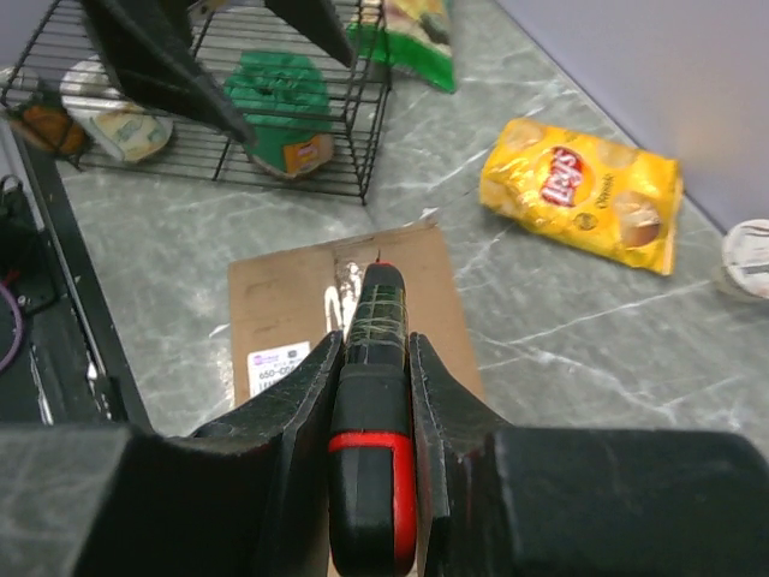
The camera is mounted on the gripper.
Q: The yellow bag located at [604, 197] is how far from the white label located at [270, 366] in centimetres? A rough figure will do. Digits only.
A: 45
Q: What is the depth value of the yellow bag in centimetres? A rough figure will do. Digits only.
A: 58
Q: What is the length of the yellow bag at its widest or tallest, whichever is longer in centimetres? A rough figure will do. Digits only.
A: 24
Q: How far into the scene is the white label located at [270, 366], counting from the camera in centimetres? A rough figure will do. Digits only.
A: 37
